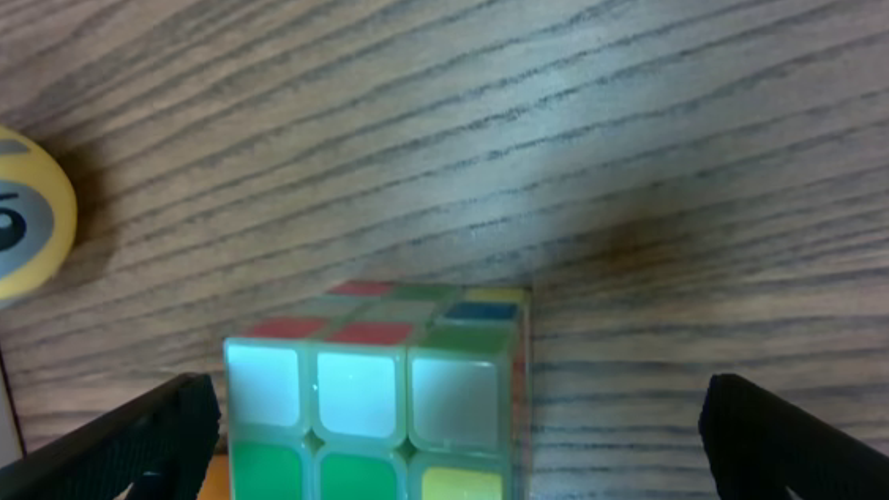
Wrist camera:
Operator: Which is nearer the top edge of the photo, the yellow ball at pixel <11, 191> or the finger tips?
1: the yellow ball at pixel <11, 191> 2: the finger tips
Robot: 1: the yellow ball at pixel <11, 191>
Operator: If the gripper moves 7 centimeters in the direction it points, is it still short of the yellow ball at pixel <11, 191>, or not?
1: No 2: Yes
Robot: 1: No
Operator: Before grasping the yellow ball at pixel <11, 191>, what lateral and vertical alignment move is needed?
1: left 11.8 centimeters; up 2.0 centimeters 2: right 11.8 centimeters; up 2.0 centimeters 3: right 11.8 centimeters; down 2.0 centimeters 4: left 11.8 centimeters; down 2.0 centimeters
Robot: 1: left 11.8 centimeters; up 2.0 centimeters
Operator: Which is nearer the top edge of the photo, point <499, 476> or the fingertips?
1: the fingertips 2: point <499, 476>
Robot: 1: the fingertips
